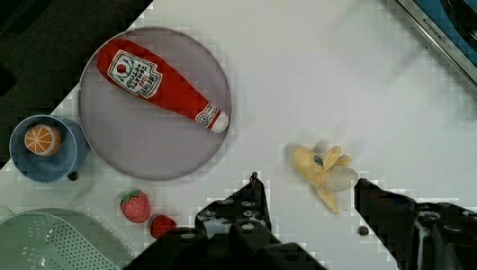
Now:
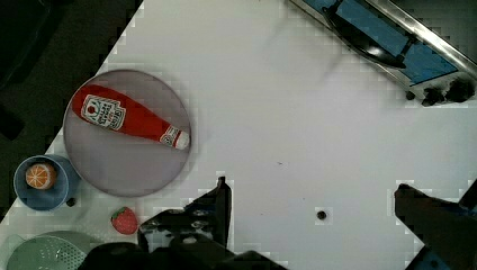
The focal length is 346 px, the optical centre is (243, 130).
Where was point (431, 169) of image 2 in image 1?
hidden
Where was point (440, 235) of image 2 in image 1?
on the gripper
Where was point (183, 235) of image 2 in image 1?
on the gripper
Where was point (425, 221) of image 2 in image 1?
on the gripper
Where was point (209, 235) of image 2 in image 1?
on the gripper
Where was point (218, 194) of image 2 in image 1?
on the gripper
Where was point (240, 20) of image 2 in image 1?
out of view
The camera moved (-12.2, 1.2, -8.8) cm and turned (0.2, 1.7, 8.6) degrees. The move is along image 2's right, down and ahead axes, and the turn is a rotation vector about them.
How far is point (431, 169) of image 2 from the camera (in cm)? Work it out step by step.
In image 1: hidden, so can't triangulate
Depth: about 58.0 cm
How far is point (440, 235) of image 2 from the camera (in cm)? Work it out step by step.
In image 1: it moves with the camera, so can't triangulate
Depth: about 13.4 cm
